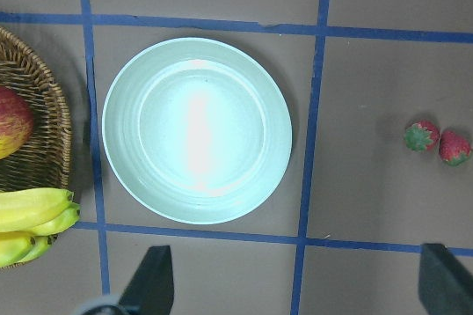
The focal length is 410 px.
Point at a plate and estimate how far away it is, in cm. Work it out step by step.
Pixel: (197, 127)
Opposite edges: (102, 131), (291, 131)
Apparent size = 291 − 102 = 189 px
Actual size ≈ 19.5 cm
Distance from the camera = focal length × actual size / apparent size = 410 × 19.5 / 189 = 42.3 cm
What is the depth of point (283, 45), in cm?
41.5
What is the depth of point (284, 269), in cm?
49.3
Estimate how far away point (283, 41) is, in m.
0.414
